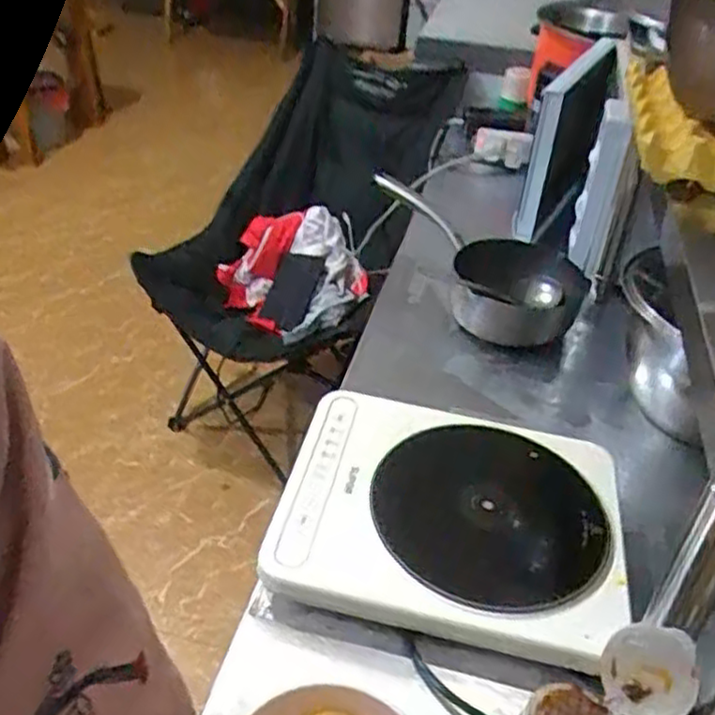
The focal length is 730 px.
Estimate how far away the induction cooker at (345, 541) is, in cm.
69.8
